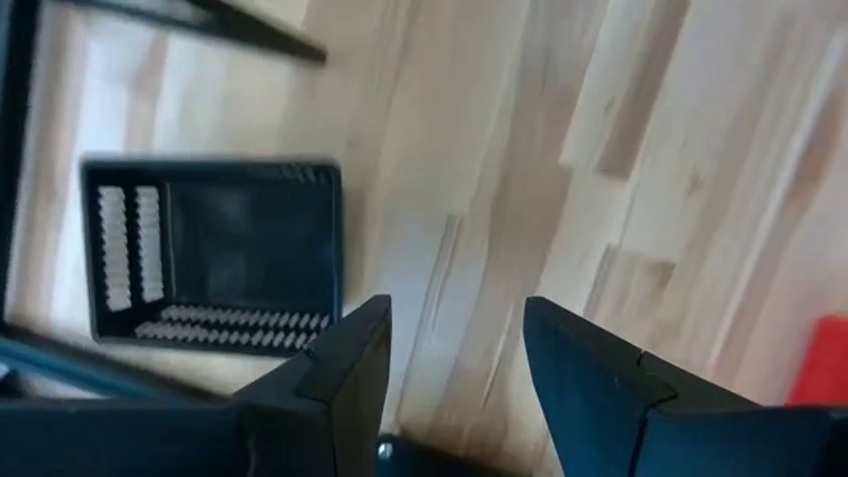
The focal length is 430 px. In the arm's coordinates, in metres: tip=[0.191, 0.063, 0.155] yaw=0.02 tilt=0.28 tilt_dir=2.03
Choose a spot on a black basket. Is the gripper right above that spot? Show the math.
Black basket: at (213, 232)
Going straight down, the gripper lands at: (477, 247)
Gap right in the picture ≈ -0.183 m
Gap up in the picture ≈ 0.011 m
Picture right, in the arm's axes = (cos(yaw), sin(yaw)) = (cos(0.02), sin(0.02)) = (1.000, 0.020)
Picture up, in the arm's axes = (-sin(yaw), cos(yaw)) = (-0.020, 1.000)
Move = gap right * picture right + gap up * picture up = -0.183 * (1.000, 0.020) + 0.011 * (-0.020, 1.000) = (-0.183, 0.007) m
Goal = tip + move = (0.191, 0.063) + (-0.183, 0.007) = (0.008, 0.070) m
Distance to move = sqrt((-0.183)^2 + 0.007^2) = 0.183 m
Lined up (within 0.02 m)? 0.183 >= 0.02, so no
